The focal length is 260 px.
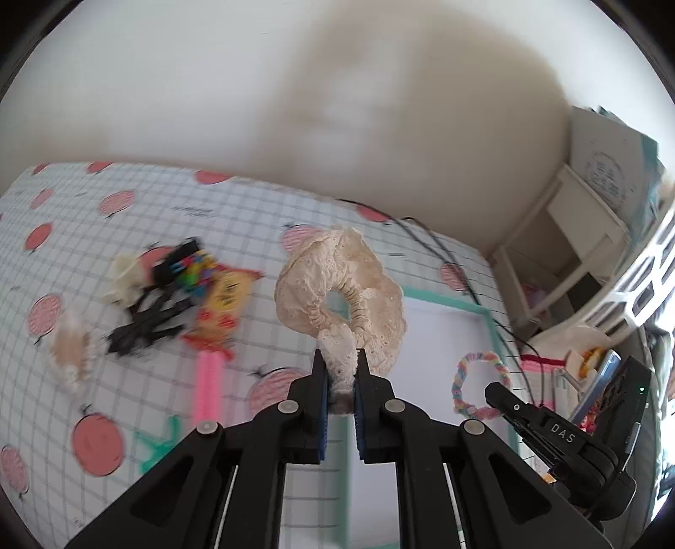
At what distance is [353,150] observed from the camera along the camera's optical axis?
0.430m

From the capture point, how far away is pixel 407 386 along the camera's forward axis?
26.6 cm

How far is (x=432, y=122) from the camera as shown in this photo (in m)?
0.369

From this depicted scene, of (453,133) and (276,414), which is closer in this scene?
(276,414)

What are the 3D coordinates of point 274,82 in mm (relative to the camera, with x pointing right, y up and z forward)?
(-106, 353, 325)

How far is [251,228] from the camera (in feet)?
1.115

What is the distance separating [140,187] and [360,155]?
403mm

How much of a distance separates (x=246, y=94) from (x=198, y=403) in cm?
46.9

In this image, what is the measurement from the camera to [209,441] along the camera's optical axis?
61 millimetres

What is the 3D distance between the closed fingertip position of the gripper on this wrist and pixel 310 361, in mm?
135

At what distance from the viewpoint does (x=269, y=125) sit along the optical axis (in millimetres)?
391

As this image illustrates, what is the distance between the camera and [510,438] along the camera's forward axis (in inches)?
9.29

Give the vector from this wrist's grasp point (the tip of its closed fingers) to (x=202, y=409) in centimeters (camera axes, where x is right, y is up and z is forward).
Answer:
(-10.9, -6.2, 4.5)

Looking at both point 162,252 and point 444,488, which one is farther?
point 162,252

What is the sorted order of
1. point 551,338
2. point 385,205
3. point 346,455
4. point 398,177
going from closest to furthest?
1. point 346,455
2. point 551,338
3. point 398,177
4. point 385,205

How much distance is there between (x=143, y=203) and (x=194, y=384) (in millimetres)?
296

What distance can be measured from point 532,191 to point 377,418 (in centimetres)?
61.5

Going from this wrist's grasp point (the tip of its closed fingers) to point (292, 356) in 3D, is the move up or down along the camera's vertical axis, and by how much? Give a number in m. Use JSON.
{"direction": "down", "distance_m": 0.031}

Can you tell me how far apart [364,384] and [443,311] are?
0.947ft

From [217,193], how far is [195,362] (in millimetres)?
272

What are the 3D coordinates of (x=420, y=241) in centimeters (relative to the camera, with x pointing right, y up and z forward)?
(14.8, 8.7, 44.0)

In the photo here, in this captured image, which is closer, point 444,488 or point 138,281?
point 444,488

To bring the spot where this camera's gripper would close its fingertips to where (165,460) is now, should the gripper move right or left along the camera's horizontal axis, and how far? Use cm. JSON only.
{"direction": "left", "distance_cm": 4.8}

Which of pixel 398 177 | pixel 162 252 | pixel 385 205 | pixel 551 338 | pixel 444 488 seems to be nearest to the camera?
pixel 444 488

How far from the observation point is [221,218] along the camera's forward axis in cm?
33.2

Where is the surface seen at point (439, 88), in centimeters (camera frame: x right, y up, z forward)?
(17.4, 34.3, 31.5)

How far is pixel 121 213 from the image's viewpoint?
280 millimetres
